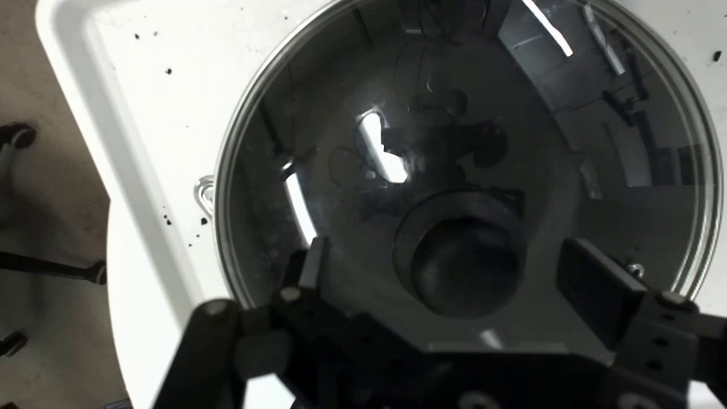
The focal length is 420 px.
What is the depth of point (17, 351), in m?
1.378
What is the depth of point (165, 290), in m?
0.358
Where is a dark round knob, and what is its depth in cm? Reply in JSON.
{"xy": [466, 263], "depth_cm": 15.6}
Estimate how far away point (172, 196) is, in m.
0.343
